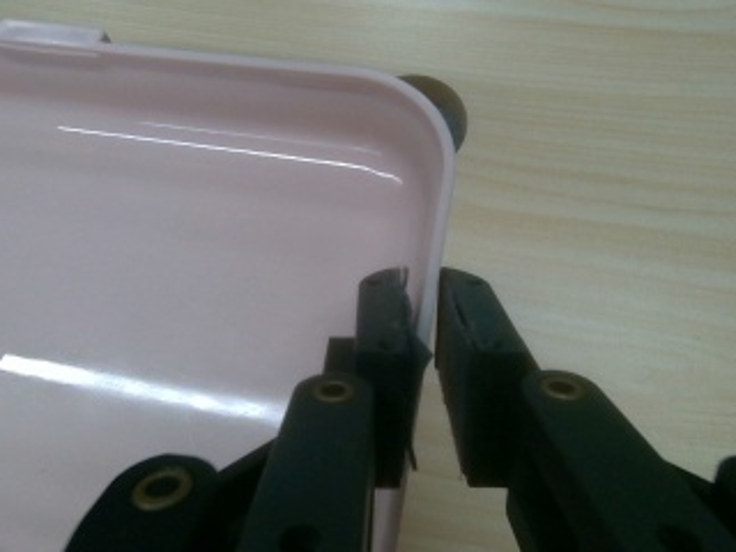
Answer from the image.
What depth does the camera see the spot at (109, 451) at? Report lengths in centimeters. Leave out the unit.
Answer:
16.4
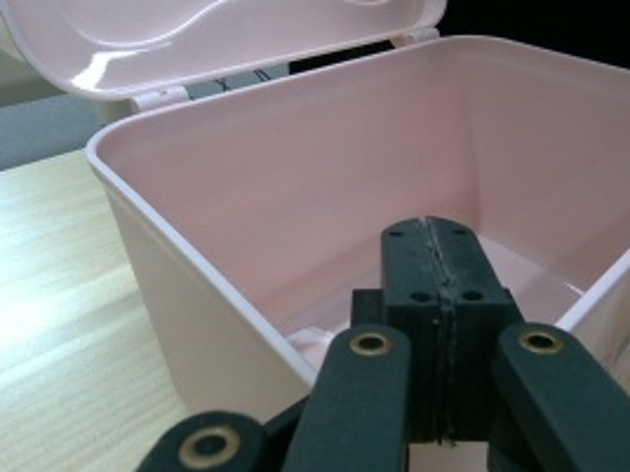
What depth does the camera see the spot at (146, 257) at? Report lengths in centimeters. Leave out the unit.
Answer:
16.9
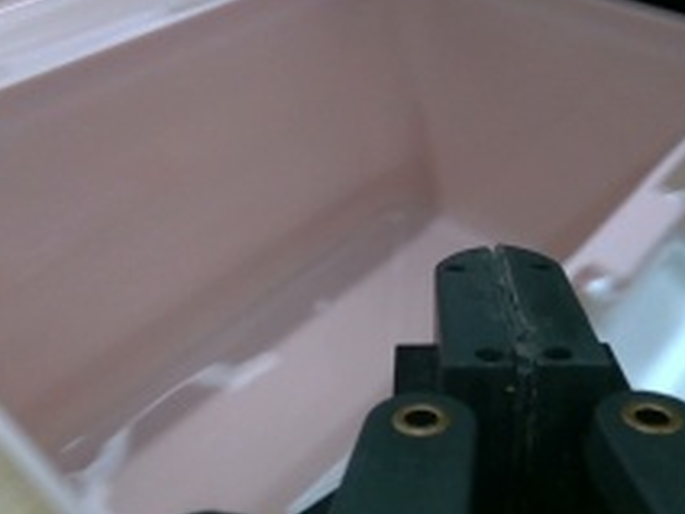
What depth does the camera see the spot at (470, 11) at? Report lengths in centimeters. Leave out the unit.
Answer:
26.7
